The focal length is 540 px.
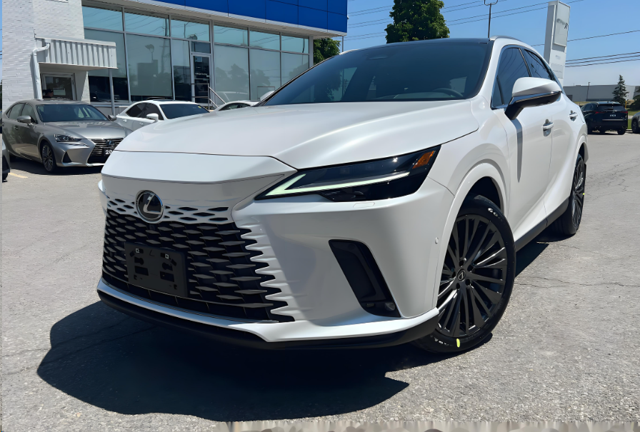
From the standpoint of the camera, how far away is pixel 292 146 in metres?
2.10

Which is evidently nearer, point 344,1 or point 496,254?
point 496,254

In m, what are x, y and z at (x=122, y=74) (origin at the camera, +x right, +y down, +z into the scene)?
(-7.11, -5.09, 19.39)

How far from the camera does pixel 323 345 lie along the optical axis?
2.13 metres

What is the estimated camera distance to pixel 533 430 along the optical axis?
6.82 ft

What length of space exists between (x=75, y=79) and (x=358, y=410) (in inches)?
731

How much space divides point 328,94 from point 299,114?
0.90 meters

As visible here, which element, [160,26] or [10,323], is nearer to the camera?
[10,323]

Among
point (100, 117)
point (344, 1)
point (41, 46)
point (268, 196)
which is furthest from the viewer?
point (344, 1)

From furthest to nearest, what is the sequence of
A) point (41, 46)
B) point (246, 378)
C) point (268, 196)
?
1. point (41, 46)
2. point (246, 378)
3. point (268, 196)

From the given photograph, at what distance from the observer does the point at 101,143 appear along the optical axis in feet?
33.7

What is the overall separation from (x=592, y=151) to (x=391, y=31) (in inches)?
1298

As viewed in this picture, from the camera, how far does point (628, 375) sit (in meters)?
2.47

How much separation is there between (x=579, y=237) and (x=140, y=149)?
4.27m

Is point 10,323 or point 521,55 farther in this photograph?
point 521,55

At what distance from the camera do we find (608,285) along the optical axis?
12.4 feet

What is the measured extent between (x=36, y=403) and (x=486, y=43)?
3223 mm

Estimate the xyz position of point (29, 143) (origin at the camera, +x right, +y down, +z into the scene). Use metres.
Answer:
(-5.85, -1.47, 10.86)

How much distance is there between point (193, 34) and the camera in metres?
21.6

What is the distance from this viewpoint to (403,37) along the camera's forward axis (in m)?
44.0

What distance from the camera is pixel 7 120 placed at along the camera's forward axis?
12.0 m

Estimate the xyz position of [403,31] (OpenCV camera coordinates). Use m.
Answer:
(6.86, -15.07, 44.06)

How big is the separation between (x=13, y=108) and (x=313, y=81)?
11040 millimetres
